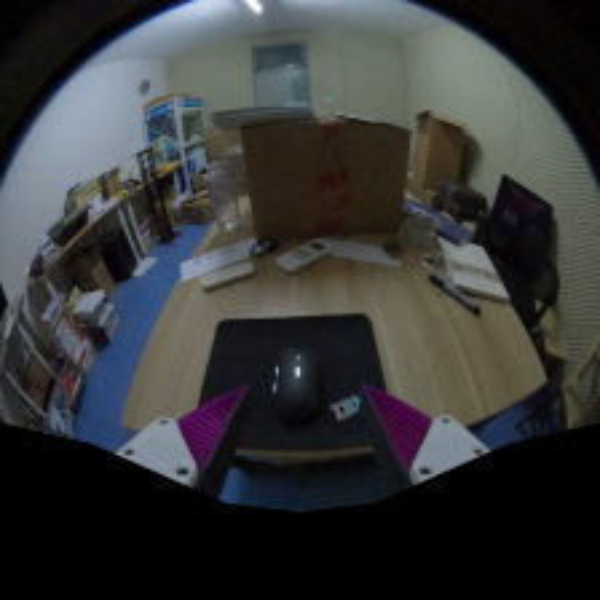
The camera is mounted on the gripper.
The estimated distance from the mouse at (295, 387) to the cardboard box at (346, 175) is 46.6 cm.
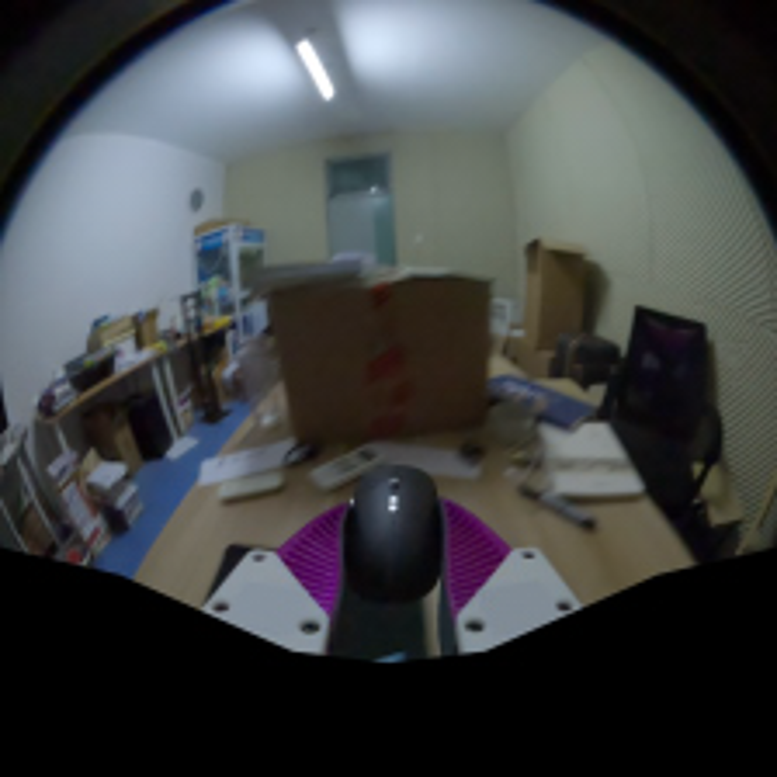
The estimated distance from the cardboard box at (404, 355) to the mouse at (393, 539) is 43.7 cm.
